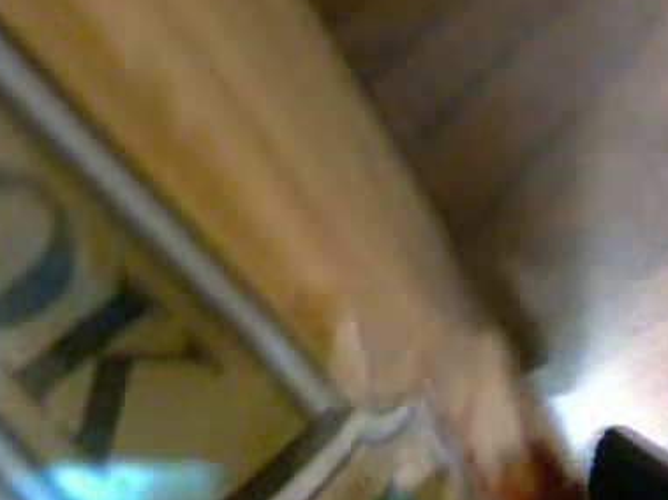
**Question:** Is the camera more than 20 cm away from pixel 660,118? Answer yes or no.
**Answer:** No

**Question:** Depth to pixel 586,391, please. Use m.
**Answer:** Close to 0.103 m.

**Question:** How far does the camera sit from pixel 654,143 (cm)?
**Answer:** Estimated at 8.2 cm.

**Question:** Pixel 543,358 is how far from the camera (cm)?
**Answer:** 9.9 cm, roughly.

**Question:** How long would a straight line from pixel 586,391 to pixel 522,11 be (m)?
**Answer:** Just about 0.068 m.

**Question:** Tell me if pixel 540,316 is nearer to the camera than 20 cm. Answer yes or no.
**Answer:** Yes

